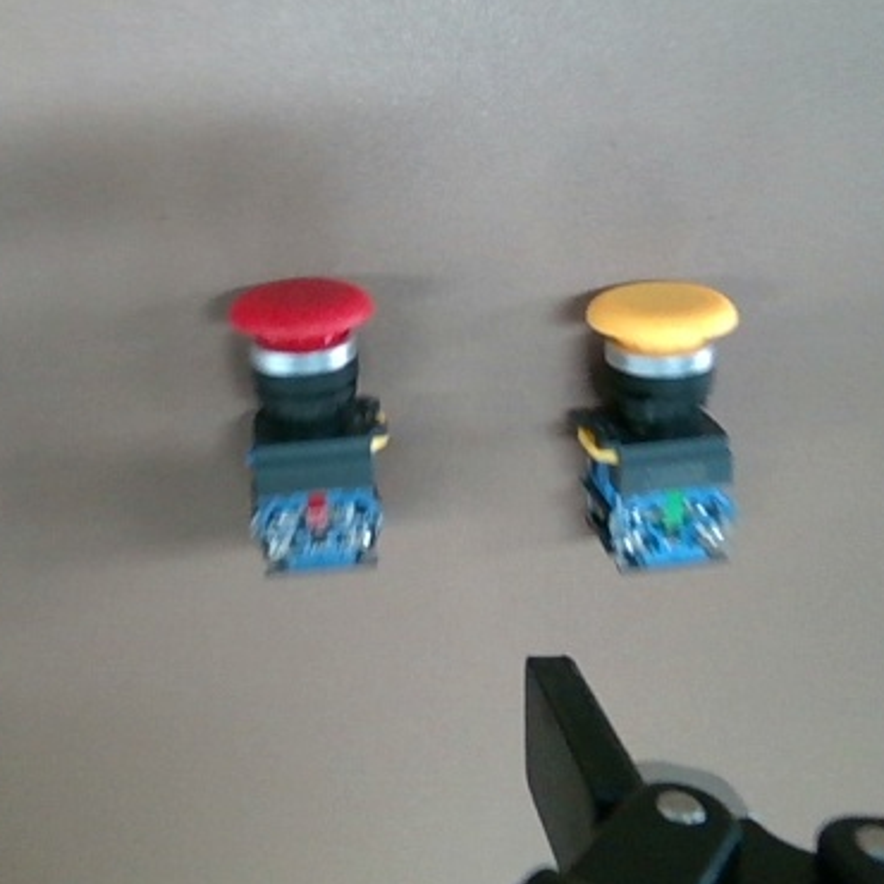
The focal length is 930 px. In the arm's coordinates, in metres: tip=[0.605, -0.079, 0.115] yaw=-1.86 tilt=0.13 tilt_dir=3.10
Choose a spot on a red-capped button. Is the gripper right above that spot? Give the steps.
Red-capped button: pixel (299, 316)
Going straight down, the gripper lands at: (258, 480)
Offset right in the image: about 0.013 m
Offset up in the image: about 0.045 m
Image right, in the arm's axes = (cos(yaw), sin(yaw)) = (cos(-1.86), sin(-1.86)) = (-0.285, -0.958)
Image up, in the arm's axes = (-sin(yaw), cos(yaw)) = (0.958, -0.285)
Move = offset right * image right + offset up * image up = 0.013 * (-0.285, -0.958) + 0.045 * (0.958, -0.285) = (0.039, -0.025) m
Goal = tip + move = (0.605, -0.079) + (0.039, -0.025) = (0.644, -0.104) m
Distance to move = sqrt(0.039^2 + (-0.025)^2) = 0.046 m
Lined up (within 0.02 m)? 0.046 >= 0.02, so no
